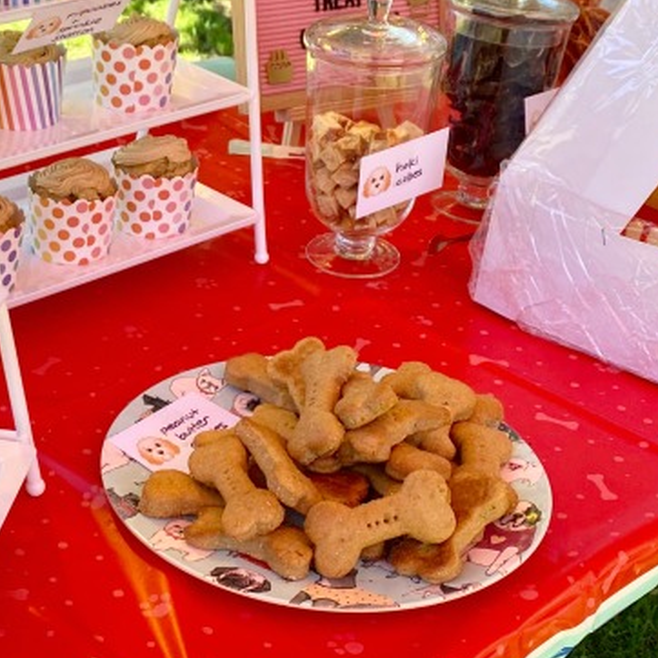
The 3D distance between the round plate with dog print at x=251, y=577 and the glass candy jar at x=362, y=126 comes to 0.421m.
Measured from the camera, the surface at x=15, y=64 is 1.171m away.
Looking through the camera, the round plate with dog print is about 0.937m away.
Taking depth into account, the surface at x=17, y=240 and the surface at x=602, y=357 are 0.405m apart.
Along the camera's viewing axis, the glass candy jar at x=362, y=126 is 1.235m out.
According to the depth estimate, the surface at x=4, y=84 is 1.178m from the camera.
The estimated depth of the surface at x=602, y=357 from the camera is 1.143m.
